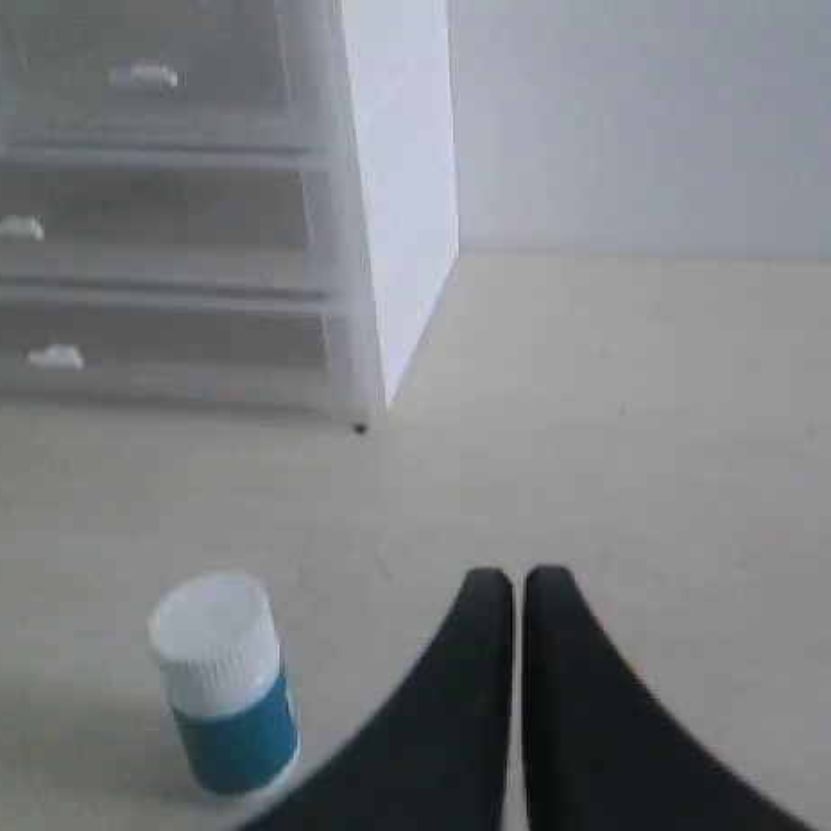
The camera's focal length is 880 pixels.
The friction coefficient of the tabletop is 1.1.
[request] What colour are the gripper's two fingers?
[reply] Black
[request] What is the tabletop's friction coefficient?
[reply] The tabletop's friction coefficient is 1.1.
[request] fingertips—the bottle at pixel (228, 685) distance? Round it. Write numbers in words.
[reply] Nineteen centimetres
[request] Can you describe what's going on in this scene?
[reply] A gripper with its two dark fingers close together points out over a pale, light-wood-like surface. A small white-capped container with a blue band stands to the left, and a grey and white drawer unit sits behind it. A plain pale wall closes off the background.
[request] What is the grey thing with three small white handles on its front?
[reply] A set of drawers
